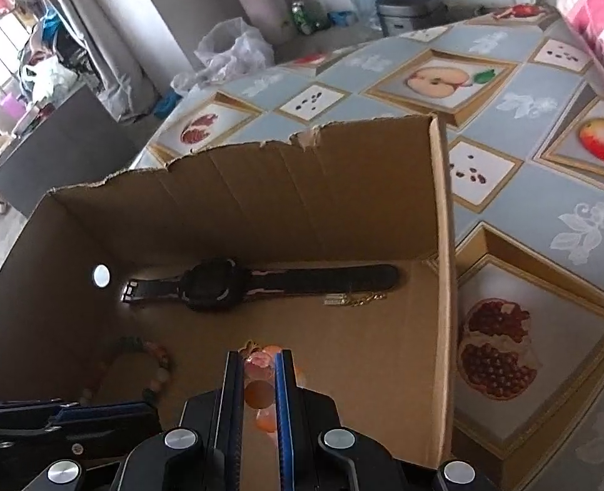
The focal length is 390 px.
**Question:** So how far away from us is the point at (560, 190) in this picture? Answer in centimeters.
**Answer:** 22.9 cm

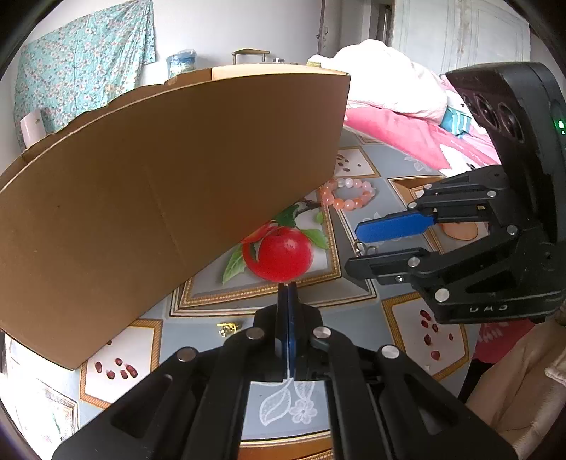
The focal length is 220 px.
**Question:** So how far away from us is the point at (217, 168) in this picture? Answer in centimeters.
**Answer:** 9.9 cm

